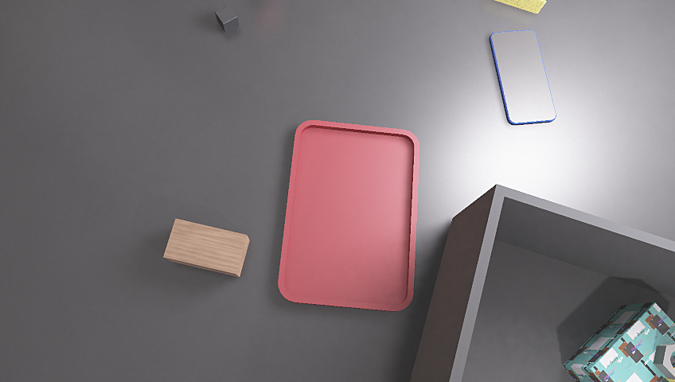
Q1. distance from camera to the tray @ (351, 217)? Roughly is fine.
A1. The tray @ (351, 217) has a depth from the camera of 711 mm.

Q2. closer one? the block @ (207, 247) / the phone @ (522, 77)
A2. Of the block @ (207, 247) and the phone @ (522, 77), the lower depth value goes to the block.

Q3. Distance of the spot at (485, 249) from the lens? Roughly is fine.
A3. The camera is separated from the spot at (485, 249) by 540 mm.

